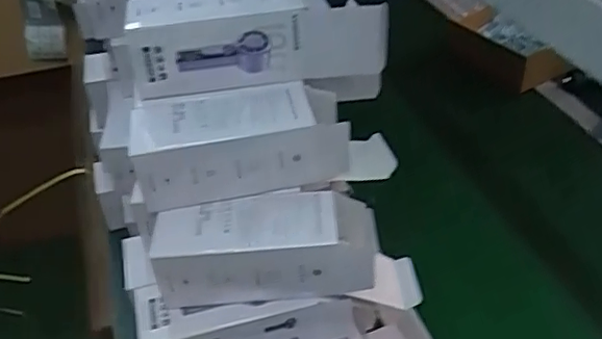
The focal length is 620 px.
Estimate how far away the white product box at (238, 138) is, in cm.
59.1
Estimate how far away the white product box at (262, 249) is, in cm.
57.9
